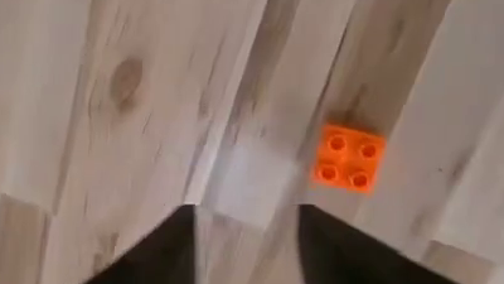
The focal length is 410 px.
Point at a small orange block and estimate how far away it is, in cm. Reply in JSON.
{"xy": [352, 149], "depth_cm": 21.6}
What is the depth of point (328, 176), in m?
0.22
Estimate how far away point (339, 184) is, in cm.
22.1
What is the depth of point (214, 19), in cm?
22.8
